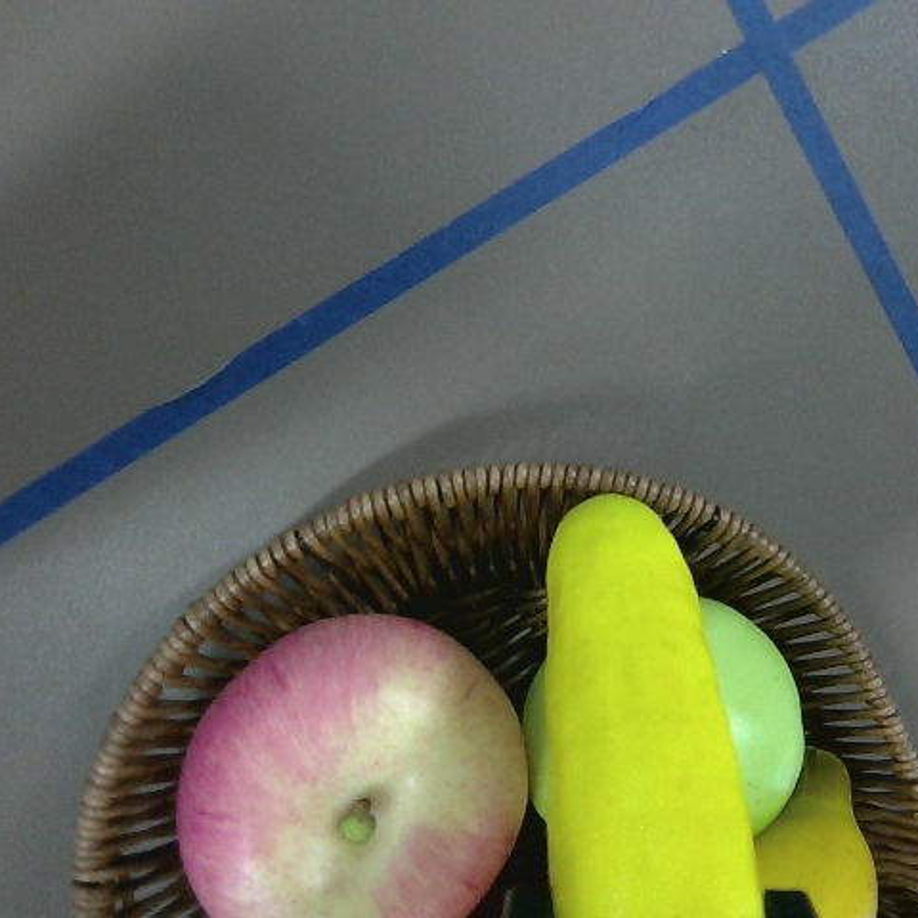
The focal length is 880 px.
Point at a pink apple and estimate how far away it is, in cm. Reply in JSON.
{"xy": [352, 767], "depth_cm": 19.5}
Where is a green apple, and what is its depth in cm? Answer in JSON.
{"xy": [769, 706], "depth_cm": 22.3}
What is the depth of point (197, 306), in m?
0.25
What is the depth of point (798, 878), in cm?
21.0
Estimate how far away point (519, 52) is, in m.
0.25
